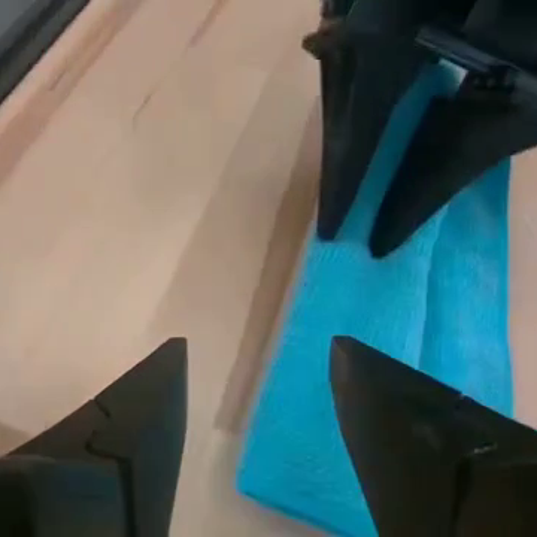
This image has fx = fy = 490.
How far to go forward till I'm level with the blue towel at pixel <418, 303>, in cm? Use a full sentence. The forward offset of the blue towel at pixel <418, 303> from the gripper's fingertips along the tool axis is 8 cm.
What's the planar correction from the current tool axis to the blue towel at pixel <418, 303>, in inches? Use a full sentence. In gripper coordinates, pointing the fingers straight at the blue towel at pixel <418, 303> calls for a shift of 3 in to the right and 1 in down.
